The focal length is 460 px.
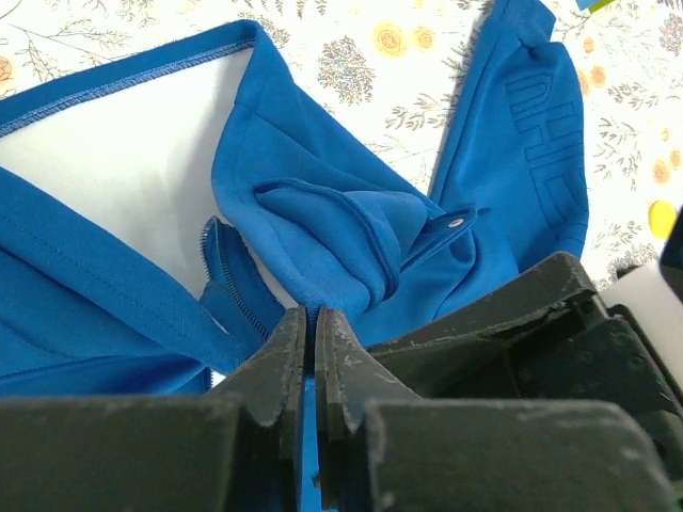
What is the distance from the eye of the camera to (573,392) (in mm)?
175

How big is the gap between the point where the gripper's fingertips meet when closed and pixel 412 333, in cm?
6.1

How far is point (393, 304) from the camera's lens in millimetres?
412

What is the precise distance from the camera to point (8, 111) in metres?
0.296

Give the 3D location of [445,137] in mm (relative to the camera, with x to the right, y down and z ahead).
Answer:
(103, -119, 463)

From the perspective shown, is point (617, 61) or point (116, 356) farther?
point (617, 61)

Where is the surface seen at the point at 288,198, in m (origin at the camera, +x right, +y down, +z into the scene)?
(-0.038, -0.041, 0.331)

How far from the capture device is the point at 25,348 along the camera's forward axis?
276 mm

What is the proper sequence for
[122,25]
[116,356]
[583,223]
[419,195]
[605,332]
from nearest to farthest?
[605,332] < [116,356] < [122,25] < [419,195] < [583,223]

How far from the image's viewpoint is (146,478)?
29 millimetres

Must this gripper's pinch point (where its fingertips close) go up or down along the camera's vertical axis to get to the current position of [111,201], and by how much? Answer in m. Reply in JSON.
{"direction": "up", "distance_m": 0.060}

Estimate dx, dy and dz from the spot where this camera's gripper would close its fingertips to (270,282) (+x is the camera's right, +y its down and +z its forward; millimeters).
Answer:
(-48, 0, 209)

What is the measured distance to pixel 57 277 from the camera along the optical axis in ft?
0.873

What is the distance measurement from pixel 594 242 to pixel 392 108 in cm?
30.6

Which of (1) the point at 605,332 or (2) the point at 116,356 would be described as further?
(2) the point at 116,356

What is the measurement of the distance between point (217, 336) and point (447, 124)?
0.311 m

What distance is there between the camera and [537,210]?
50.8cm

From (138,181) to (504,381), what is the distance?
280 millimetres

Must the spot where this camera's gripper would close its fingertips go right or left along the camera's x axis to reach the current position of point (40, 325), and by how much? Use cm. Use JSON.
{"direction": "left", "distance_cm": 17.4}

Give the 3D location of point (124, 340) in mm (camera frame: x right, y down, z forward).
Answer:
(-141, 55, 290)

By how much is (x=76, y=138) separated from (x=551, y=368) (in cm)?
32.7

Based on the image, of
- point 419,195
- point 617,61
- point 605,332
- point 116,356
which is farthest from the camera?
point 617,61

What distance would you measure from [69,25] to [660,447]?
0.406 m

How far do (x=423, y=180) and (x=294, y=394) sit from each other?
39.3 centimetres

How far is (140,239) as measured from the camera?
33.3cm

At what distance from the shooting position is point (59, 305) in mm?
272
